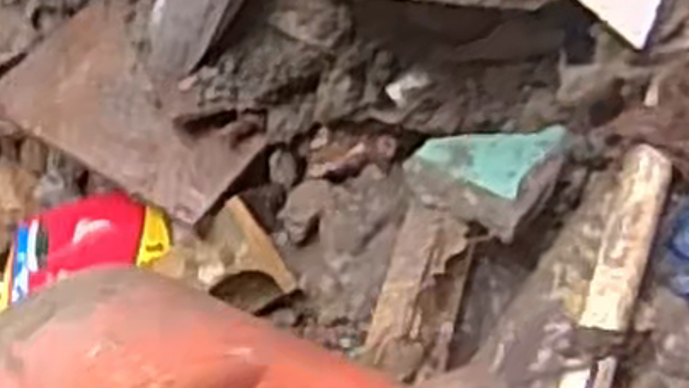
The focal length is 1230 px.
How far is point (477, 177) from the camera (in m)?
0.66
